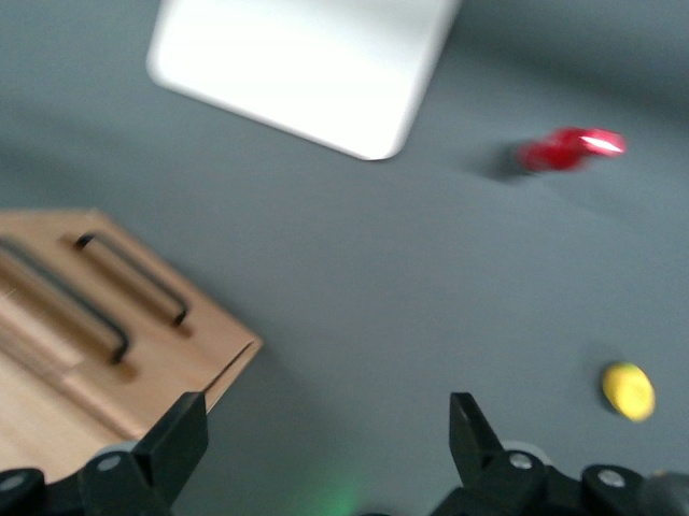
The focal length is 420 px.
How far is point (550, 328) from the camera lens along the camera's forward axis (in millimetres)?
643

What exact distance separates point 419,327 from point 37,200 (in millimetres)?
640

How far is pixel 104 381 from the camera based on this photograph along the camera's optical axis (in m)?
0.372

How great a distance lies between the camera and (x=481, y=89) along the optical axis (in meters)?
0.597

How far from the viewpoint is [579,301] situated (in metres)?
0.634

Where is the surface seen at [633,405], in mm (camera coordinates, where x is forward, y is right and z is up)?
(604, 418, -217)

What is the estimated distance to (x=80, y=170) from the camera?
0.644 meters

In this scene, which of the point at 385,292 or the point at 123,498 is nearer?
the point at 123,498

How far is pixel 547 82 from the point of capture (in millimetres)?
591

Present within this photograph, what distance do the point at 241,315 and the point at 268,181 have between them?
0.219 m

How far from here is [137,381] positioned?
40.2 cm

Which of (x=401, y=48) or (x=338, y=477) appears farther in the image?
(x=338, y=477)

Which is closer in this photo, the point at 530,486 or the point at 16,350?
the point at 530,486

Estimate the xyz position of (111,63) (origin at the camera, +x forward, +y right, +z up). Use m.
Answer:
(0.618, -0.358, 0.294)

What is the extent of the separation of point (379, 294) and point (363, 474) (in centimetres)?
31.4

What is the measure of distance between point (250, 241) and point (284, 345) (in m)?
0.177

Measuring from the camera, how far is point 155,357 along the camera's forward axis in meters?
0.450
